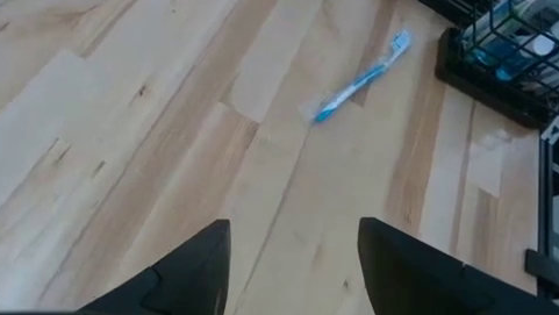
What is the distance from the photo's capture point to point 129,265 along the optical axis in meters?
0.256

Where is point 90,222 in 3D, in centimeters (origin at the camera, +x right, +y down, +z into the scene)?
(-13.4, 4.6, 25.8)

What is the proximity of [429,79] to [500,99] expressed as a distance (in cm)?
9.2

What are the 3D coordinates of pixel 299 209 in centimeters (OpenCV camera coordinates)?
(1.6, 4.5, 32.1)

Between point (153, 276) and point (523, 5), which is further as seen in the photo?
point (523, 5)

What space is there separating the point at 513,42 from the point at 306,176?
27.4cm

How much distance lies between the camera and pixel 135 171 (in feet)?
0.934

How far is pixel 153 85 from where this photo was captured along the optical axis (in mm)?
320

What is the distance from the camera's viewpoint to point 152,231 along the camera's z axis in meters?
0.271

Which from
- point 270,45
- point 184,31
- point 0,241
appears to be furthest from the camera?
point 270,45

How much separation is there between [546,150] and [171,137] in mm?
453

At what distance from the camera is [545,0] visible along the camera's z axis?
342mm

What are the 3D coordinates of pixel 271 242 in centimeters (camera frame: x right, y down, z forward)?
(-0.7, 6.8, 30.0)

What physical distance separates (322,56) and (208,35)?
0.400 ft

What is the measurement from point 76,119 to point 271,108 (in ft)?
0.542

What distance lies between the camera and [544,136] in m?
0.481

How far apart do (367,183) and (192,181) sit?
164 mm

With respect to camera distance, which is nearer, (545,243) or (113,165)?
(113,165)

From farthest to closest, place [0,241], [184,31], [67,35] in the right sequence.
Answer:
[184,31], [67,35], [0,241]

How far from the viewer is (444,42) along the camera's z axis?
1.562 feet

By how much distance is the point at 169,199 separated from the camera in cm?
28.5

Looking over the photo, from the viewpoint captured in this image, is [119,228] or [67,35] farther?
[67,35]

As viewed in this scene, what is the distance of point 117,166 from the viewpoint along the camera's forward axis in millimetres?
281
